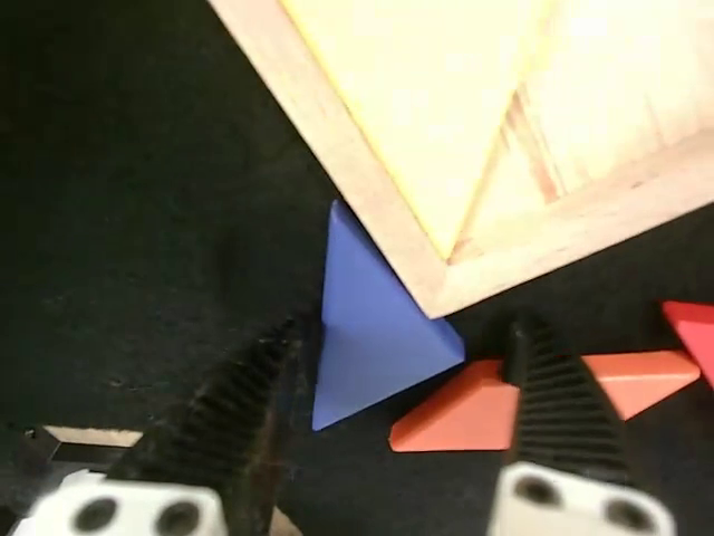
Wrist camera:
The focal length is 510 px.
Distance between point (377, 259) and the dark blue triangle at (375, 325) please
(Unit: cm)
I get 1.6 centimeters.

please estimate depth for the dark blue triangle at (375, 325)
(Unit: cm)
11.2 centimeters.

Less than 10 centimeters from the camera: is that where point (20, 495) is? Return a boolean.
false

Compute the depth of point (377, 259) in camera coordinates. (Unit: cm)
Around 10.5 centimeters.

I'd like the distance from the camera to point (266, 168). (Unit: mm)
The camera is 101 millimeters from point (266, 168).

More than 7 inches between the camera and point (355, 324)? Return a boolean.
false

